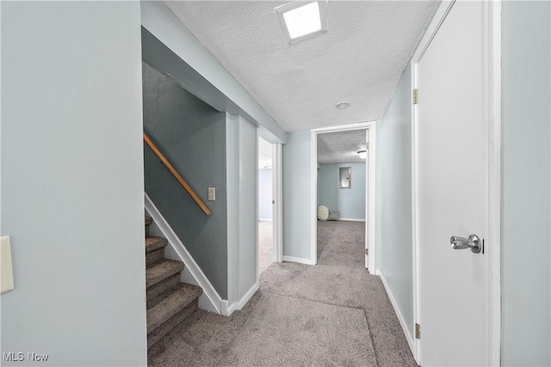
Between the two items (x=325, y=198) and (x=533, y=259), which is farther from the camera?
(x=325, y=198)

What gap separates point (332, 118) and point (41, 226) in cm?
255

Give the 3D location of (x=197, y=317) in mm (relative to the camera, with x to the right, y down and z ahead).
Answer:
(-700, 1207, 1733)

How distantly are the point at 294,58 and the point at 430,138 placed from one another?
994 millimetres

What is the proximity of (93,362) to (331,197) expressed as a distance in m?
7.00

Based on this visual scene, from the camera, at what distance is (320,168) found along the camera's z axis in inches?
278

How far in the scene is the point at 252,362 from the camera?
1.28 metres

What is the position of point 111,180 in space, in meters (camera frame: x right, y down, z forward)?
(-0.55, -0.01, 0.65)

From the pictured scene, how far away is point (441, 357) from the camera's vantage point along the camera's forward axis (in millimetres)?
1001

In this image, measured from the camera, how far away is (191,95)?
194cm

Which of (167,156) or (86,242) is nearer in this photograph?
(86,242)

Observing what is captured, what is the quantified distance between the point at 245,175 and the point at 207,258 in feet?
2.91

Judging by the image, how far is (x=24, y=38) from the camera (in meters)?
0.46

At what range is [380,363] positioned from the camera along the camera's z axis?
4.17 feet

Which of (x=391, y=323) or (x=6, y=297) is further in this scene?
(x=391, y=323)

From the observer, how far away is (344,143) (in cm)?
433

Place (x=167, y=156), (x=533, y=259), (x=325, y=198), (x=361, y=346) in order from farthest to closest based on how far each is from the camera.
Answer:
(x=325, y=198) > (x=167, y=156) > (x=361, y=346) > (x=533, y=259)

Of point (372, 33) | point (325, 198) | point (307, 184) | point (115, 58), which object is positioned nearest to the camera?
point (115, 58)

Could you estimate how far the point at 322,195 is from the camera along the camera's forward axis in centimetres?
720

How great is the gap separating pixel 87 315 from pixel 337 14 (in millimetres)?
1606

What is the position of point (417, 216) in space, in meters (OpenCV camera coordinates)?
(0.93, 0.21, 1.26)

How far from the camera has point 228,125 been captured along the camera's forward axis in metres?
1.78

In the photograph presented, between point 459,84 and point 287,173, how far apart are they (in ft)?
7.62
